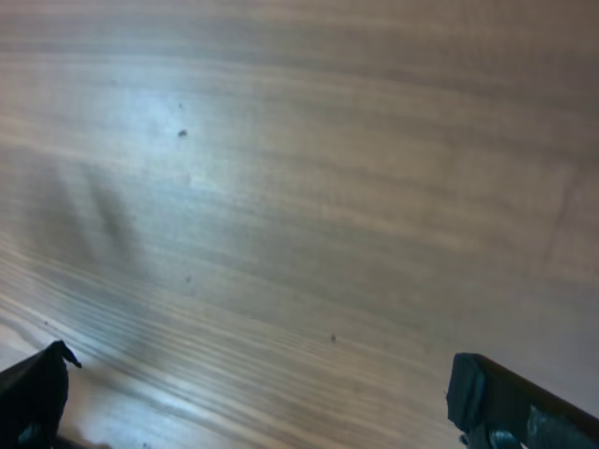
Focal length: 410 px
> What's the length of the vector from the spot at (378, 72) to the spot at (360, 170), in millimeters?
Around 103 millimeters.
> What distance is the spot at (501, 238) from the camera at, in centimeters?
Around 40 centimeters.
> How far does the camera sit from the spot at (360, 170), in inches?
Around 17 inches.
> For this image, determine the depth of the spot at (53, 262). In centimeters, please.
Around 50 centimeters.
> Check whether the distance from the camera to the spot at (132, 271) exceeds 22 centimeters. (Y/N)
Y.
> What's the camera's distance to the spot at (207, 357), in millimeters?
Around 454 millimeters.
